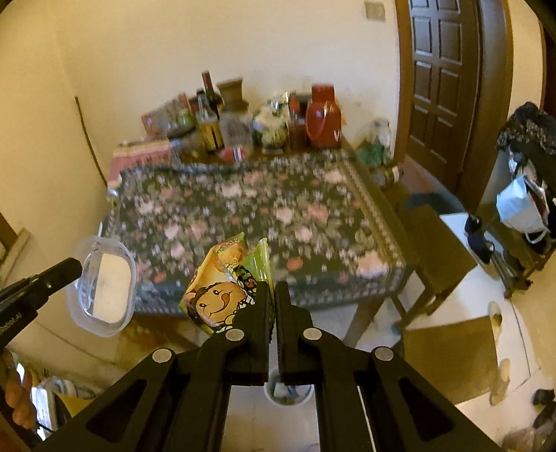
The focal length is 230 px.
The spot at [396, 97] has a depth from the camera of 80.4 centimetres.
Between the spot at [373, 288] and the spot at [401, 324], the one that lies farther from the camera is the spot at [401, 324].
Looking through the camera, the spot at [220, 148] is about 74.4 centimetres away.
